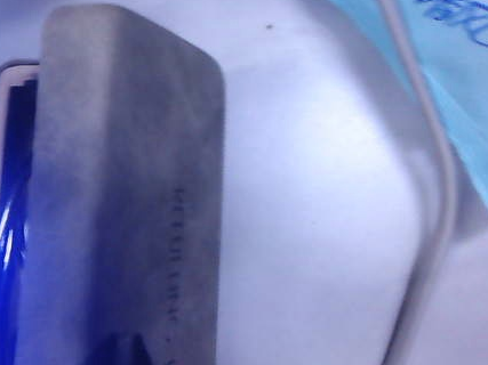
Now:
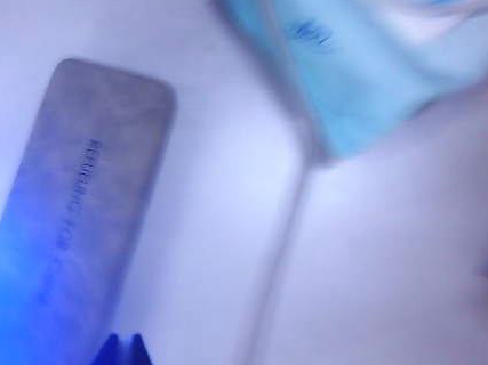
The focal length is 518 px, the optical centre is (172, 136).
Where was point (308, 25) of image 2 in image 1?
[447, 2]
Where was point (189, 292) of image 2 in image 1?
out of view
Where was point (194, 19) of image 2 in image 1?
out of view
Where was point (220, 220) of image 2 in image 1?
[275, 316]
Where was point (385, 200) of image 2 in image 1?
out of view
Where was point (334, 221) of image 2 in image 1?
[468, 328]
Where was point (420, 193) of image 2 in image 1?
out of view
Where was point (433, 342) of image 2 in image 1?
out of view
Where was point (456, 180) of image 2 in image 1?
out of view
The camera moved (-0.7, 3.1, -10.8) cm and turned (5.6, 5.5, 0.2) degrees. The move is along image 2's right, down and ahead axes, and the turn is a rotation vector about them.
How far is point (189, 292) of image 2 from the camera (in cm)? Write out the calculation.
In image 1: out of view, so can't triangulate
Depth ≈ 27.1 cm
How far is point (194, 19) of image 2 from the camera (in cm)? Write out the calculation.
In image 1: out of view, so can't triangulate
Depth ≈ 29.5 cm
